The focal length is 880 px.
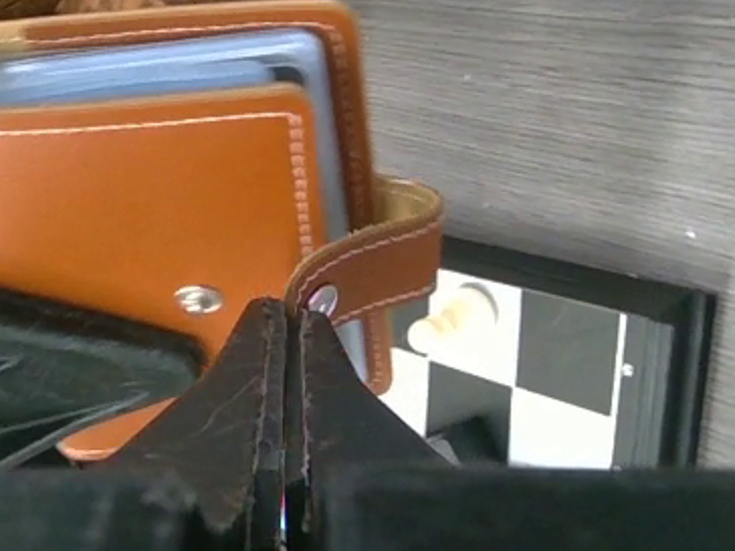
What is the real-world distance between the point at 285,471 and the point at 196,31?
85mm

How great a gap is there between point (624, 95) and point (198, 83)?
0.634 ft

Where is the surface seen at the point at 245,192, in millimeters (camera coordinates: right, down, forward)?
(-21, -14, 149)

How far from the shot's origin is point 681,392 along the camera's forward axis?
29.0 cm

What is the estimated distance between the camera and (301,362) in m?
0.113

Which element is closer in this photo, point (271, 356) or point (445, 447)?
point (271, 356)

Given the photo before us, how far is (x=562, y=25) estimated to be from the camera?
0.303 meters

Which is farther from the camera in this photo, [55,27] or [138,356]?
[138,356]

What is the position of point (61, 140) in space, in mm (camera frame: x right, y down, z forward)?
(-49, -22, 135)

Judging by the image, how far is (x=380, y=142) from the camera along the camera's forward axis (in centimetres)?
36.4

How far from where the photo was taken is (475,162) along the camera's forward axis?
339 mm

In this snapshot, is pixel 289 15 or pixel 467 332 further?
pixel 467 332

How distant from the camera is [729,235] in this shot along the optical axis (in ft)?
0.934

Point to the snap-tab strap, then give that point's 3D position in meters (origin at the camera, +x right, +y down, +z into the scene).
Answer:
(386, 267), at (0.003, -0.002, 0.148)

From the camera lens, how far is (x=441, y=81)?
1.114 ft

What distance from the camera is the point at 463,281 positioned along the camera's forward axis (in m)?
0.310

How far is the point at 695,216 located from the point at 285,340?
0.205 meters

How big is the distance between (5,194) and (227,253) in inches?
1.58
